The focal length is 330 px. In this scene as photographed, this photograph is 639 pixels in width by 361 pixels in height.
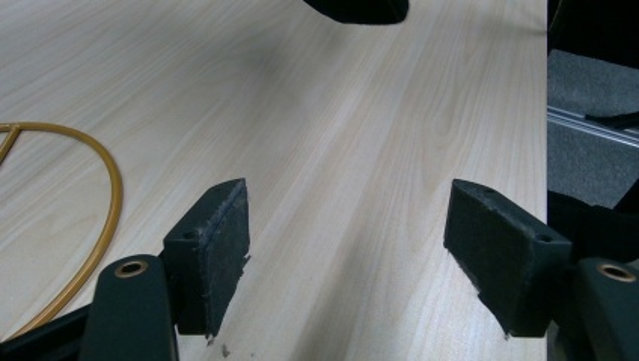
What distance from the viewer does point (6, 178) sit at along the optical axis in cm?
19.4

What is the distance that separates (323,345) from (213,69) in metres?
0.220

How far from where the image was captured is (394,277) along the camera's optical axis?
0.554ft

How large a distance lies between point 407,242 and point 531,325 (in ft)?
0.359

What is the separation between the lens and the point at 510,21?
334 mm

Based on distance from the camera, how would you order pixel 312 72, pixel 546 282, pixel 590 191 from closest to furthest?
pixel 546 282 → pixel 312 72 → pixel 590 191

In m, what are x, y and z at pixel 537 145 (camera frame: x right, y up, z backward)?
(0.154, 0.025, -0.230)

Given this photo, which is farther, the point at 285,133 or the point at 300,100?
the point at 300,100

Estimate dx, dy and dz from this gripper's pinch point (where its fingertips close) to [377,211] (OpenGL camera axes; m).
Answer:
(0.024, -0.010, -0.079)

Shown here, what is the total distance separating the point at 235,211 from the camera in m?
0.093

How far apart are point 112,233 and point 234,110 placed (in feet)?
0.370

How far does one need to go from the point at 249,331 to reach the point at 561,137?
1357 millimetres

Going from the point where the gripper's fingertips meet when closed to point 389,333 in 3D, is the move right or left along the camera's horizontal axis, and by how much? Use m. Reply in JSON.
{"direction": "right", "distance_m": 0.023}

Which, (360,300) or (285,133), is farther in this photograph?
(285,133)

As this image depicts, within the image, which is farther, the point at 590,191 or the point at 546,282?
the point at 590,191

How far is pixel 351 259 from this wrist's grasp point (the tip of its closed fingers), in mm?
70

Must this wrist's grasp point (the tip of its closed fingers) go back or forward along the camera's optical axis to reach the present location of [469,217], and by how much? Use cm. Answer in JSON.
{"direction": "back", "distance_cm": 2.4}

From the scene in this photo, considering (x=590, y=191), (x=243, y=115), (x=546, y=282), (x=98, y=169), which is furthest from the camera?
(x=590, y=191)

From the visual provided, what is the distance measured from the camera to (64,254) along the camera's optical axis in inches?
6.62

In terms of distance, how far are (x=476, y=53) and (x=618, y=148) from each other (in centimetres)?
122.6

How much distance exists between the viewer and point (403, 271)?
0.171 m

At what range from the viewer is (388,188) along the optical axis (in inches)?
7.96

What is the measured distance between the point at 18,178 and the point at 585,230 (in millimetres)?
423

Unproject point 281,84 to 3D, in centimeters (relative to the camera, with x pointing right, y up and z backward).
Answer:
(-3.0, 7.5, -25.6)

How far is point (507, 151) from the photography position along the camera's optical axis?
225 mm

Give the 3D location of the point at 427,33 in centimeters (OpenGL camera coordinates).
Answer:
(10.3, 14.1, -31.3)

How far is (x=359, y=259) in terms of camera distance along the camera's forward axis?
6.85 inches
